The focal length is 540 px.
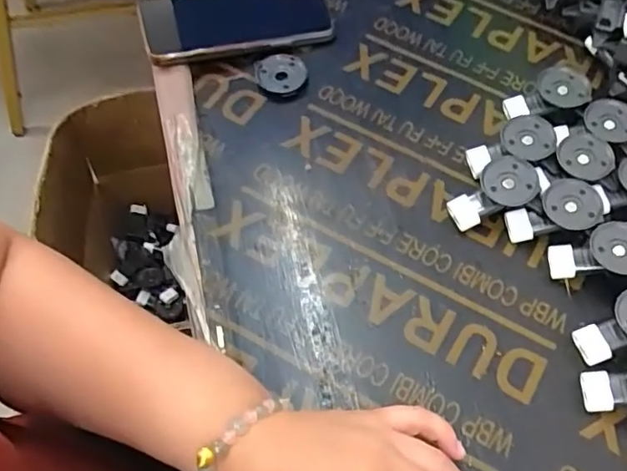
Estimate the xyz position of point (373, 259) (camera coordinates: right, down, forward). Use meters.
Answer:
(0.046, 0.018, 0.403)

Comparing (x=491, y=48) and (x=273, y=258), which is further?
(x=491, y=48)

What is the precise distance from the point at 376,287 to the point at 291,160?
5.09 inches

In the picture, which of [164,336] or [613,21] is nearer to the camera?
[164,336]

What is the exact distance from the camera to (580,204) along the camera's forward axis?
38.5 centimetres

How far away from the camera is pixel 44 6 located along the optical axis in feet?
5.325

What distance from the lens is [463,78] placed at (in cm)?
48.5

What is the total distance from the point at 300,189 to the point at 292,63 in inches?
4.88

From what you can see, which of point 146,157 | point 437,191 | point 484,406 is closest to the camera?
point 484,406

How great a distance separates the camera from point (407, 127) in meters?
0.456

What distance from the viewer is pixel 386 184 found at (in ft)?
1.425

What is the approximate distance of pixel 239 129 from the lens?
1.547ft

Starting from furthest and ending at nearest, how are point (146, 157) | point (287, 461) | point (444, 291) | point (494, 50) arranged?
point (146, 157) > point (494, 50) > point (444, 291) > point (287, 461)

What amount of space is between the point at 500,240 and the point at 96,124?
566 millimetres

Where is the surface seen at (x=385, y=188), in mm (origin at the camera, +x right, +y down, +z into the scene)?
(58, -37, 433)

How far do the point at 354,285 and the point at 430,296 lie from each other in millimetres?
56

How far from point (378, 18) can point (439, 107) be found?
113 millimetres

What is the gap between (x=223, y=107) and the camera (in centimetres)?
48.0

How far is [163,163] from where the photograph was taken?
0.841 metres

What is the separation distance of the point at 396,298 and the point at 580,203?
153 mm

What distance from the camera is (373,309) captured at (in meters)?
0.382

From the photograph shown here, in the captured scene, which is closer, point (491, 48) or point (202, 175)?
point (202, 175)

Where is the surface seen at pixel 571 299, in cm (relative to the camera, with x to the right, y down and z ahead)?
(18.9, 4.6, 37.5)
